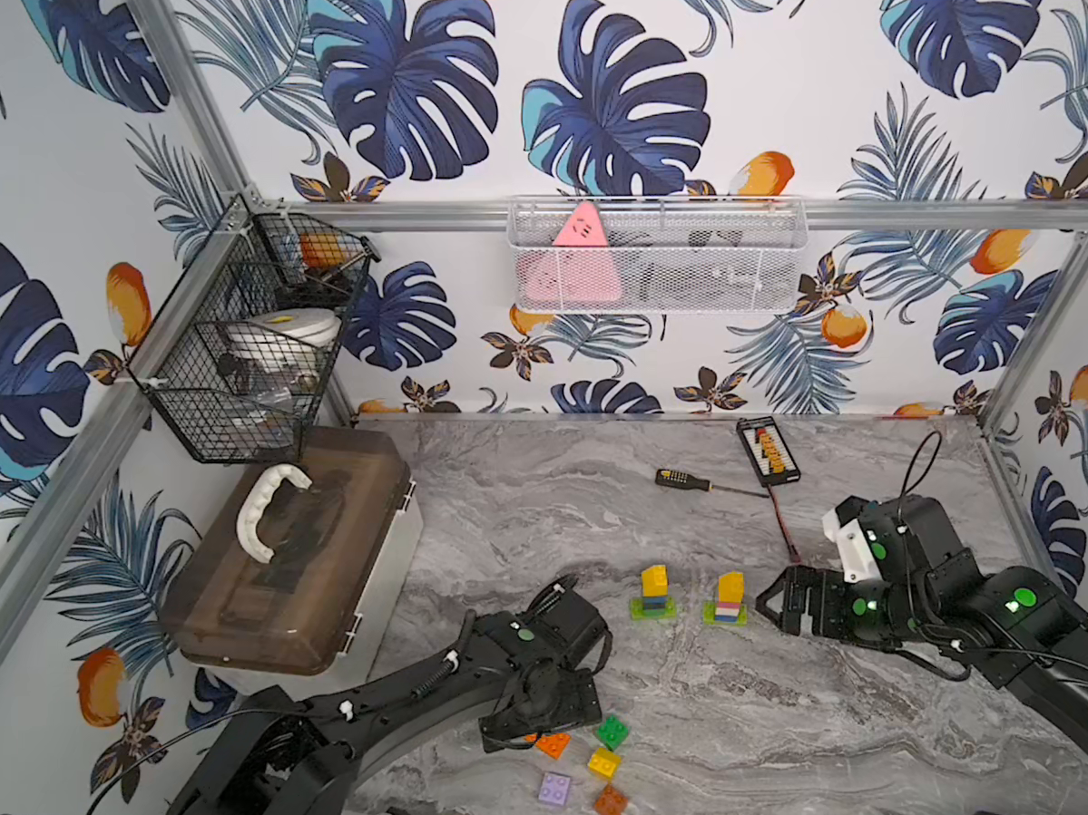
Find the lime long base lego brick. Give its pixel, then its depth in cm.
(639, 607), 96.6 cm
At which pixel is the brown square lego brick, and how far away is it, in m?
(612, 804), 0.814 m
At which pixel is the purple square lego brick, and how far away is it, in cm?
(553, 789), 82.2 cm
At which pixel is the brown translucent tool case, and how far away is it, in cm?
(304, 520), 85.9 cm
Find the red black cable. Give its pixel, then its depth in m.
(776, 501), 1.113 m
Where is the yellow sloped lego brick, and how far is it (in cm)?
(605, 761), 82.7 cm
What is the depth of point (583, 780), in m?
0.841
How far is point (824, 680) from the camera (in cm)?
92.2
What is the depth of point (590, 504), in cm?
111.5
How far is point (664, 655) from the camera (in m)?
0.944
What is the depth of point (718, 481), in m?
1.142
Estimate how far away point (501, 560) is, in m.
1.043
